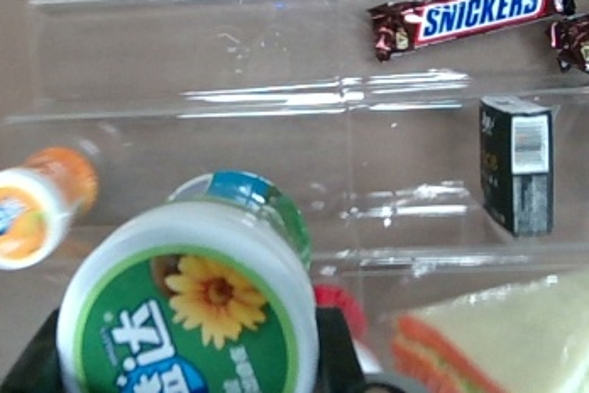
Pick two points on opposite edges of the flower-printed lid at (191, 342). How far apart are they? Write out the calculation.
Actual span: about 5.2 cm
Endpoints: (56, 342), (317, 342)
Span in the image = 317 - 56 = 261 px
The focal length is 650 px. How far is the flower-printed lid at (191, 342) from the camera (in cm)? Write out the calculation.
Depth = focal length * actual span / span in the image = 650 * 5.2 / 261 = 13.0 cm
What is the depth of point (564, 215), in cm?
49.7
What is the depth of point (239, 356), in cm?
12.9
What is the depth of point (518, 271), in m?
0.383
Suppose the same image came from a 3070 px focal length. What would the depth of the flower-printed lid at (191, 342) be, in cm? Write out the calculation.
Depth = focal length * actual span / span in the image = 3070 * 5.2 / 261 = 61.2 cm
